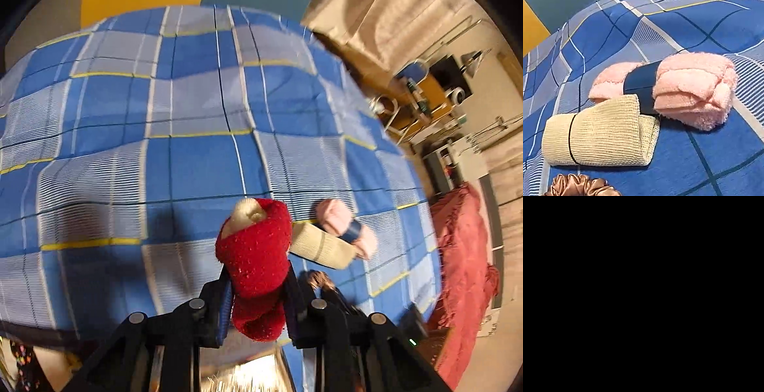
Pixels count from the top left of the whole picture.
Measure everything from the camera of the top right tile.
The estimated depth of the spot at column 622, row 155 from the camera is 0.138 metres.
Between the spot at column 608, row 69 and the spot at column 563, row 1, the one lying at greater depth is the spot at column 563, row 1.
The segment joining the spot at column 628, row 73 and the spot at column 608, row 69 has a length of 0.030 metres.
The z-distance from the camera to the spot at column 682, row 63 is 0.146 metres.
